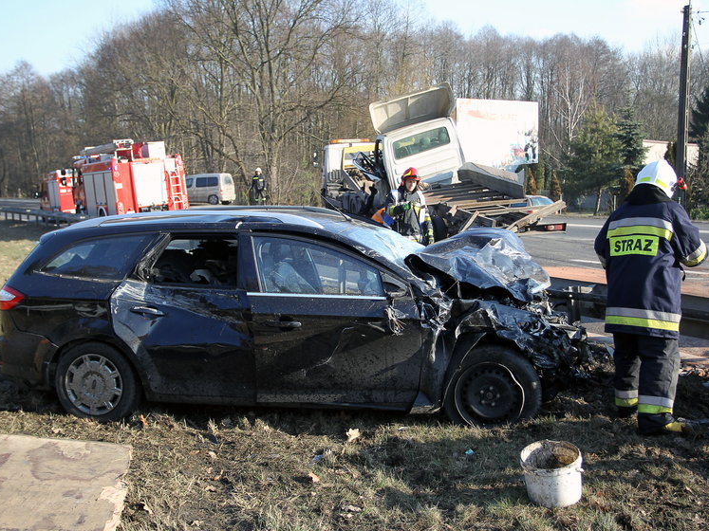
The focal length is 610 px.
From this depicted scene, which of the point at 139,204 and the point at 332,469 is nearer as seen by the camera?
the point at 332,469

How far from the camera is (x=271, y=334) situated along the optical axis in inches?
162

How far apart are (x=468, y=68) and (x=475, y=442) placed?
64764 mm

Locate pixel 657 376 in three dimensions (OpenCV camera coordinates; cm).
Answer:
(190, 70, 387)

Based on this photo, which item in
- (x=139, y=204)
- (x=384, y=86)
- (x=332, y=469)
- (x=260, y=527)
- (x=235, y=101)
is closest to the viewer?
(x=260, y=527)

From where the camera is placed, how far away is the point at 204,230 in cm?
446

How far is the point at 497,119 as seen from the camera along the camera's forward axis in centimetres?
2853

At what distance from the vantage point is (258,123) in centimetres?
2584

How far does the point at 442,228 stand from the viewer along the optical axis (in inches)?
391

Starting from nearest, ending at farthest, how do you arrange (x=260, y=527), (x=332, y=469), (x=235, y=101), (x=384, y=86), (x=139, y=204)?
(x=260, y=527), (x=332, y=469), (x=139, y=204), (x=235, y=101), (x=384, y=86)

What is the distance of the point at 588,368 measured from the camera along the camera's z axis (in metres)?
5.02

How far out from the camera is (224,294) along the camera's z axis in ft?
13.9

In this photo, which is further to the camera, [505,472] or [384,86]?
[384,86]

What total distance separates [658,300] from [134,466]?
3454 millimetres

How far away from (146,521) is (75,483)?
0.47m

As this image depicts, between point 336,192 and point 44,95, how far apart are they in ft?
186

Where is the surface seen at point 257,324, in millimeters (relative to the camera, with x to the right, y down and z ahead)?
(-656, 401, 4136)

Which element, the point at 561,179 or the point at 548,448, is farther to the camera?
the point at 561,179

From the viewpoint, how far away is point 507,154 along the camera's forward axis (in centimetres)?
2960

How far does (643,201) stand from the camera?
13.4ft

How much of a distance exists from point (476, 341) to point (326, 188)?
13007mm

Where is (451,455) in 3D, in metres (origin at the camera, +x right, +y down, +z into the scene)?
(0.59, 1.17, 3.77)

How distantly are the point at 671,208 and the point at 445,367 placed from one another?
5.87 ft
